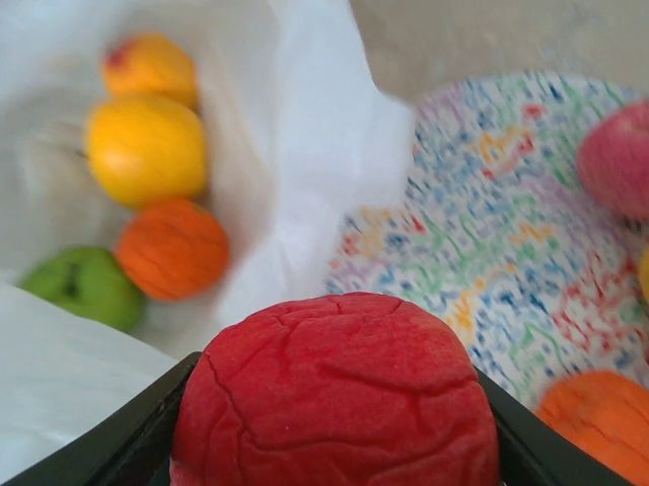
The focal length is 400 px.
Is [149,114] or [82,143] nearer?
[149,114]

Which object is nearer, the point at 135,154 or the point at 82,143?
the point at 135,154

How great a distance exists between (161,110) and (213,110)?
0.07 meters

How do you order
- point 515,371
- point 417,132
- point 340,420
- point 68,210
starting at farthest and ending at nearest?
point 68,210 → point 417,132 → point 515,371 → point 340,420

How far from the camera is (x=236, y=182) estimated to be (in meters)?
0.29

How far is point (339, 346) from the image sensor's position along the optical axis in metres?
0.08

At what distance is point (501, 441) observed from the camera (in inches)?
2.77

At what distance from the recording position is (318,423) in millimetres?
66

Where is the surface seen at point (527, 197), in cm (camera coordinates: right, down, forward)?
(12.6, -2.6, 24.4)

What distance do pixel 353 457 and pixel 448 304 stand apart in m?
0.19

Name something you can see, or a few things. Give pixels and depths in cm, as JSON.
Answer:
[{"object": "yellow fruit", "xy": [147, 151], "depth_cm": 24.4}, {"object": "orange", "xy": [598, 419], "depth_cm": 16.3}, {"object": "red fruit", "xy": [335, 396], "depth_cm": 6.9}, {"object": "pink-red fruit", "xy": [619, 156], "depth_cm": 19.5}, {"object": "round multicoloured plate", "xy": [487, 233], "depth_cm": 24.4}]

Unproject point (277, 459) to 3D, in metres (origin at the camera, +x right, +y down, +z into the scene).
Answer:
(-0.007, 0.035, 0.064)

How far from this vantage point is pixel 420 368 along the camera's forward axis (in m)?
0.07

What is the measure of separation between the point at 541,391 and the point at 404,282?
9.4cm

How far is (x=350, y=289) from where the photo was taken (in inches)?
9.93

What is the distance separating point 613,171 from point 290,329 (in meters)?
0.20

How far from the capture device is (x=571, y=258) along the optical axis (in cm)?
22.9

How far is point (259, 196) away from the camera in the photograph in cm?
28.8
